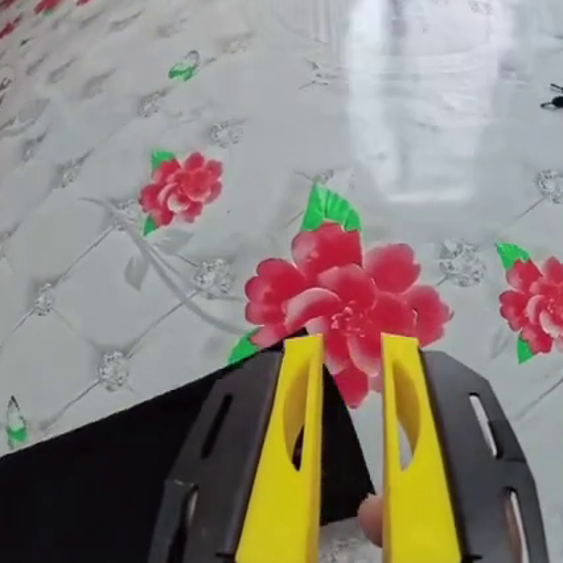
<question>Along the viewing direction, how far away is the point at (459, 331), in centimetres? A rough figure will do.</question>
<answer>About 27 cm.</answer>
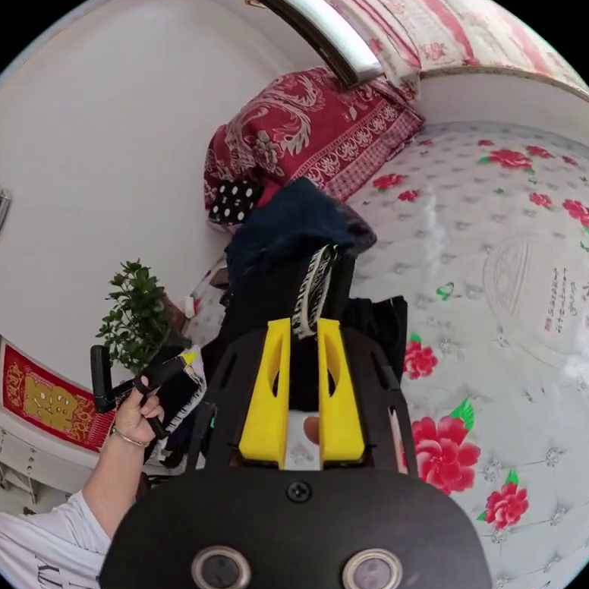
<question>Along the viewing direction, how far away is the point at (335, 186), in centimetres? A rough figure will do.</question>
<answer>About 95 cm.</answer>
